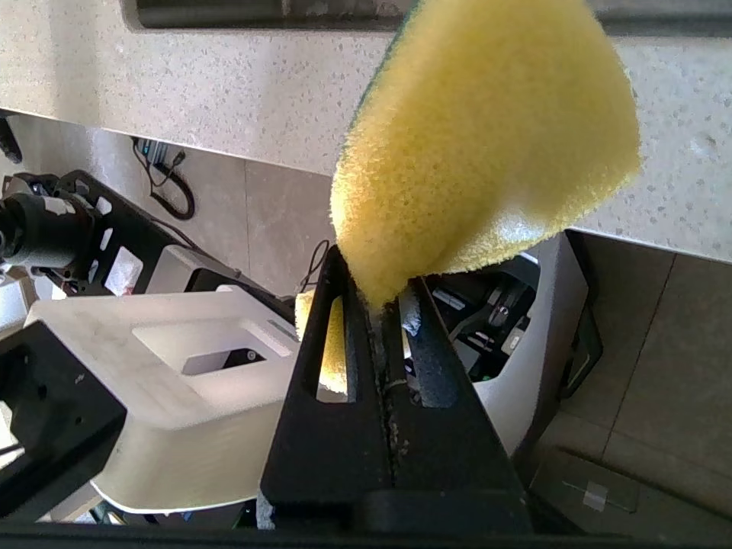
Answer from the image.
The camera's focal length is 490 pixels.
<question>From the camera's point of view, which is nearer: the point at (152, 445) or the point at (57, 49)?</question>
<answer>the point at (152, 445)</answer>
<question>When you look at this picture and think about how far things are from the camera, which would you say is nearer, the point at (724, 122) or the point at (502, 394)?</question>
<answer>the point at (724, 122)</answer>
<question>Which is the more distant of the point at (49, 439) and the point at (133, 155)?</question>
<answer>the point at (133, 155)</answer>
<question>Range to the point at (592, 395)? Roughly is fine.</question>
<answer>127 cm</answer>
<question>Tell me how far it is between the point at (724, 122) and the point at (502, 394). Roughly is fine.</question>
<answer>93 cm</answer>
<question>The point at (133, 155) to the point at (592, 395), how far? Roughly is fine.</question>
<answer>192 cm</answer>
